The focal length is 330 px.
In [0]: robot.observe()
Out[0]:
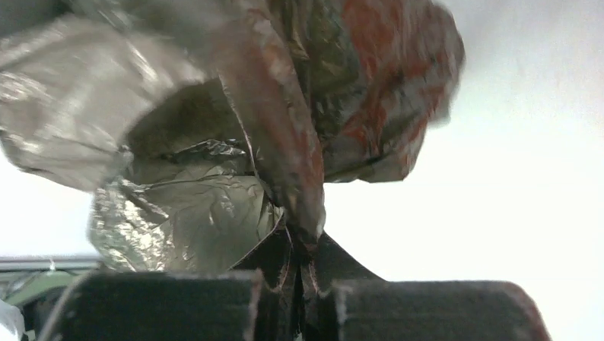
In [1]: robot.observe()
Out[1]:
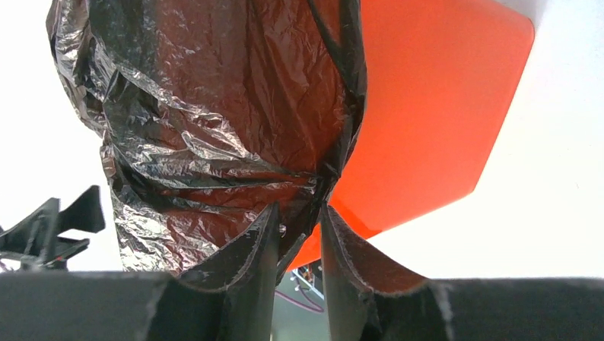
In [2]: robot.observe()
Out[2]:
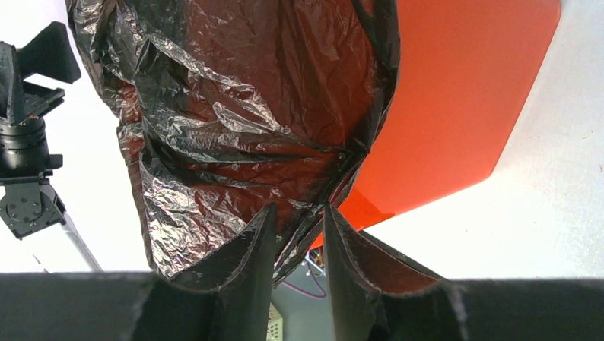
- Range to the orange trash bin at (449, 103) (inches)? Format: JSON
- {"answer_in": 11.2}
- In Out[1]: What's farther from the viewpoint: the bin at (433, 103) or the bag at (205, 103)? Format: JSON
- {"answer": "bin"}
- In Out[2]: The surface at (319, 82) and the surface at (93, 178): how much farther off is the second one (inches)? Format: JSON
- {"answer_in": 24.8}
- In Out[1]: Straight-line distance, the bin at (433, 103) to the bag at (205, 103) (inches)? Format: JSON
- {"answer_in": 8.6}
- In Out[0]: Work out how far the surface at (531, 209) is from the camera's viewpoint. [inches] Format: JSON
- {"answer_in": 17.1}
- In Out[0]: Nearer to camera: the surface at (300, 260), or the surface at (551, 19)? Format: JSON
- {"answer": "surface at (300, 260)"}
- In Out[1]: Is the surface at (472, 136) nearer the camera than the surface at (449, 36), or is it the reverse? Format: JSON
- {"answer": "surface at (449, 36)"}
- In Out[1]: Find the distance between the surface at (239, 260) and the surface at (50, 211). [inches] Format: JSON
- {"answer_in": 18.5}
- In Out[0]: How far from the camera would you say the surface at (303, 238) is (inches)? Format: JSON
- {"answer_in": 3.9}
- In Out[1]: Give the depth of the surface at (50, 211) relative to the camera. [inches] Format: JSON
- {"answer_in": 16.9}
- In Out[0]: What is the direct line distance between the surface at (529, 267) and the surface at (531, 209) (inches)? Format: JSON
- {"answer_in": 3.0}
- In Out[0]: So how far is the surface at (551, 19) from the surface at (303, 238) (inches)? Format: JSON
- {"answer_in": 22.1}
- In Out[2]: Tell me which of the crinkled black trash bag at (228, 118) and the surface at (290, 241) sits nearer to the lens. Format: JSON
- {"answer": "crinkled black trash bag at (228, 118)"}
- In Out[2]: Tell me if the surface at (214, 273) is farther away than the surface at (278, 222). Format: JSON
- {"answer": false}
